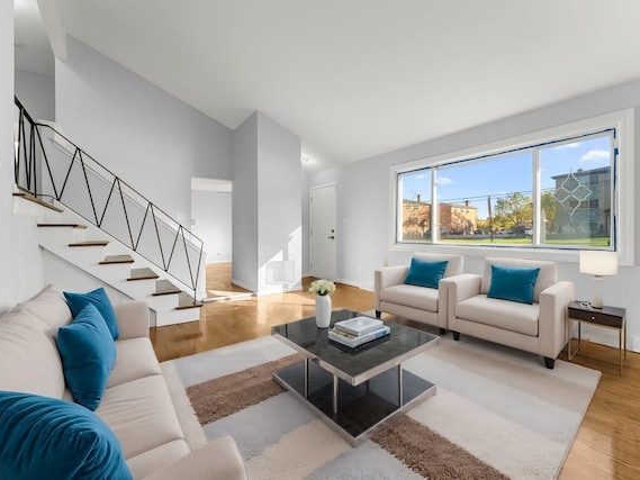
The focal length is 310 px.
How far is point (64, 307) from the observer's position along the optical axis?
187 centimetres

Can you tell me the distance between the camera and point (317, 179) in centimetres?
714

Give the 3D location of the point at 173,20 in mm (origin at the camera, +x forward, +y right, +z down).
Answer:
(3908, -1828, -2748)

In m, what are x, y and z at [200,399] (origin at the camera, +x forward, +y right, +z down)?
(2.16, -0.82, 1.11)

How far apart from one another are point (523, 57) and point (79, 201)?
6289 mm

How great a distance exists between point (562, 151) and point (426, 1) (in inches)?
89.1

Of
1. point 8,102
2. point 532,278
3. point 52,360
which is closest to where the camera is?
point 52,360

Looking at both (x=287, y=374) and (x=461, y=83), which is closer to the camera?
(x=287, y=374)

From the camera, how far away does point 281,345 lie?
3.09 m

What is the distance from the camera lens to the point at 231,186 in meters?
7.03

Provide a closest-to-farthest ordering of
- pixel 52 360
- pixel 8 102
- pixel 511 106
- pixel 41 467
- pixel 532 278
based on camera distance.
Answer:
pixel 41 467 < pixel 52 360 < pixel 8 102 < pixel 532 278 < pixel 511 106

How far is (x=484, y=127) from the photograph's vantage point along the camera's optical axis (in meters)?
4.06

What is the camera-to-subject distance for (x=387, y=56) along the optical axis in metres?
3.35

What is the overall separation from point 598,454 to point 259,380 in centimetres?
211

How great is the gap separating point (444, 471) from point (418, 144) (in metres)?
4.43

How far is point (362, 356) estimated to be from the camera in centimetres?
192

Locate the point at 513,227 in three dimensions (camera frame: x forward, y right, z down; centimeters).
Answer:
(395, 251, -16)

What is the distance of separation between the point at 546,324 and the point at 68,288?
486 cm

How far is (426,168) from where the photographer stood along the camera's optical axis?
497 cm

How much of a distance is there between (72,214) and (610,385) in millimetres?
5741

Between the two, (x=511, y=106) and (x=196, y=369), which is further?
(x=511, y=106)

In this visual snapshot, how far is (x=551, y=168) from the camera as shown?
3.56 m

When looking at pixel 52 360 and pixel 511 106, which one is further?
pixel 511 106
